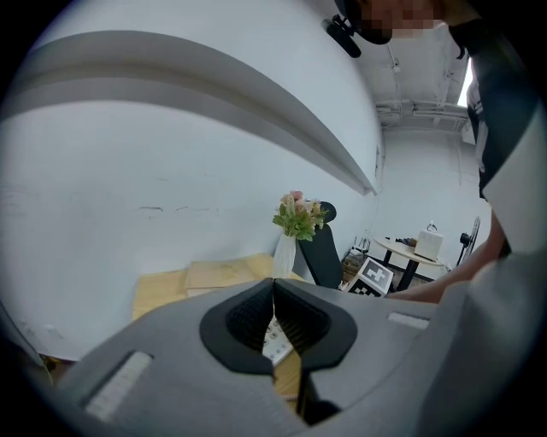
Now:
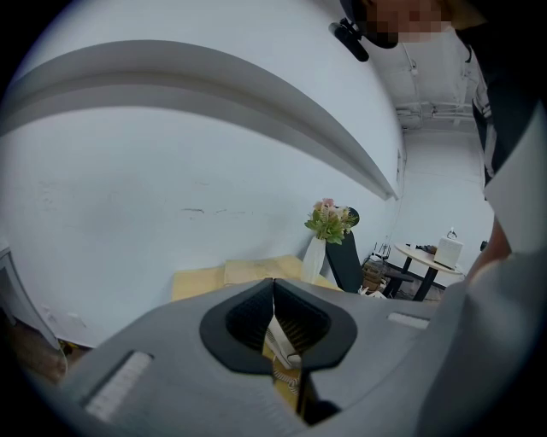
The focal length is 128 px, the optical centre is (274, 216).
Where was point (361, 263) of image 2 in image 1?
[341, 258]
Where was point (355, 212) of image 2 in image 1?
[330, 207]
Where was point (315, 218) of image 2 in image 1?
[282, 212]
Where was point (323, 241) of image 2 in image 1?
[292, 237]
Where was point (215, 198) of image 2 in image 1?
[175, 194]
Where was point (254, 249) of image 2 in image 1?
[222, 249]
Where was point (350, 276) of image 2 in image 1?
[329, 272]
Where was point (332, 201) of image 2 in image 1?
[300, 194]
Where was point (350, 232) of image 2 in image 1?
[325, 227]
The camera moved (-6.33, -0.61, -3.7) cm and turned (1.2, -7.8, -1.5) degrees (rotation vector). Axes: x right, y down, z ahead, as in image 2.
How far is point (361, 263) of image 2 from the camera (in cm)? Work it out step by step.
Match in image 1: (341, 258)
Lens distortion: too large to triangulate
Depth ≈ 177.9 cm
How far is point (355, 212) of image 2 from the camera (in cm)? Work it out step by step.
Match in image 1: (330, 207)
Lens distortion: too large to triangulate
Depth ≈ 90.7 cm
